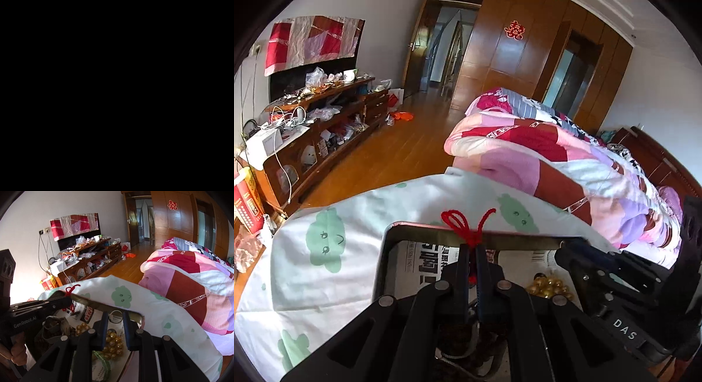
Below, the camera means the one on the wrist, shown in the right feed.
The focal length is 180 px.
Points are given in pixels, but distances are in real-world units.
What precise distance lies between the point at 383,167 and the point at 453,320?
125.1 cm

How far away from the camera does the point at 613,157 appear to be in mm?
786

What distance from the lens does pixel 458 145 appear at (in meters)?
0.61

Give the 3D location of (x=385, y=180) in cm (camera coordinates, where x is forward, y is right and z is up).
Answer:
(105.8, -53.3, 14.0)

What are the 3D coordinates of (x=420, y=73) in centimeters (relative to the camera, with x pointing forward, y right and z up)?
(267.1, -91.3, 243.1)

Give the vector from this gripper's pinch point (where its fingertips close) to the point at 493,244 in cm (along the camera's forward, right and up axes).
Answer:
(2.3, 2.1, -0.1)

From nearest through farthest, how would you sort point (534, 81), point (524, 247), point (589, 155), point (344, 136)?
point (524, 247) → point (589, 155) → point (344, 136) → point (534, 81)

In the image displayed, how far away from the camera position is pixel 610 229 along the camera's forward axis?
0.40m

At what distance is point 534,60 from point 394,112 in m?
2.12

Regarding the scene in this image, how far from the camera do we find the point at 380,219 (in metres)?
0.16

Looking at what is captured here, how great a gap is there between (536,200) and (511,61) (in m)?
2.73

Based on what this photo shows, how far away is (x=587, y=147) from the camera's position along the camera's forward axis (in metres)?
0.62

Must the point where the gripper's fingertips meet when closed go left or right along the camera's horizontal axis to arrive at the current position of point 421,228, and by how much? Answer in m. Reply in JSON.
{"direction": "left", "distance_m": 0.034}

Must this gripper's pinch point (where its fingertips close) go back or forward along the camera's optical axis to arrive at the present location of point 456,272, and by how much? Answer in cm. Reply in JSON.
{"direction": "back", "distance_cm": 4.3}

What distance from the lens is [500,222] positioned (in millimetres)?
198

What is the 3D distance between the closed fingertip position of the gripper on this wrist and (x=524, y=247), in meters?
0.07

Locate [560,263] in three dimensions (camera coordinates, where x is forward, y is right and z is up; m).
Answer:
(0.135, 0.079, -0.052)

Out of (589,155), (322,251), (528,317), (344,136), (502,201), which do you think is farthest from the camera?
(344,136)

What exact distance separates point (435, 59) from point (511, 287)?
4286 mm

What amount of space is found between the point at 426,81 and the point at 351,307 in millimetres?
3900

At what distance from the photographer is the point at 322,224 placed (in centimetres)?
12.8

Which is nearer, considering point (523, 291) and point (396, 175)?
point (523, 291)

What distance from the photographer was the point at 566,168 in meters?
0.54

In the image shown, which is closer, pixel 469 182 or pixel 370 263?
pixel 370 263

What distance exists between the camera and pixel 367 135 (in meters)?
1.29

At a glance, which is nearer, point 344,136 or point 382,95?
point 344,136

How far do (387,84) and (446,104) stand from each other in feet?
5.30
